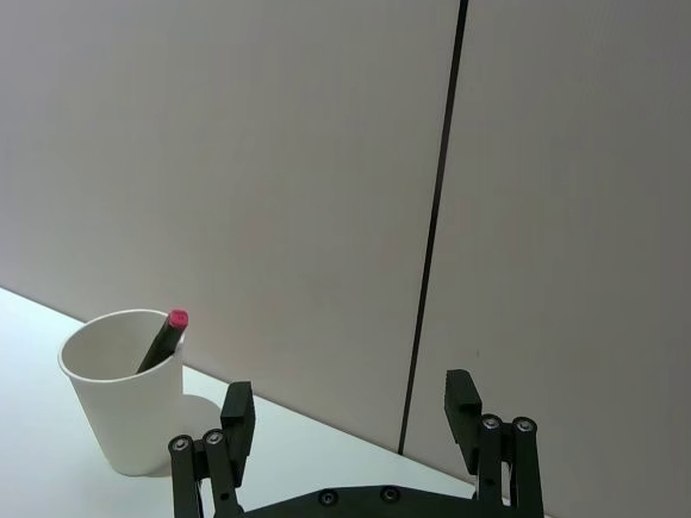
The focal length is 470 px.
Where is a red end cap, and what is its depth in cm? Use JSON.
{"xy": [178, 316], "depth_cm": 33.2}
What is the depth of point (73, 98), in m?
0.420
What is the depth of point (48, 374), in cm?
48.4
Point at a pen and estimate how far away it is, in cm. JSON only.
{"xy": [162, 349], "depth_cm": 34.3}
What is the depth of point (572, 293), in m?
0.284
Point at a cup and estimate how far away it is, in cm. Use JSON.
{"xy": [132, 411], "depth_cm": 34.0}
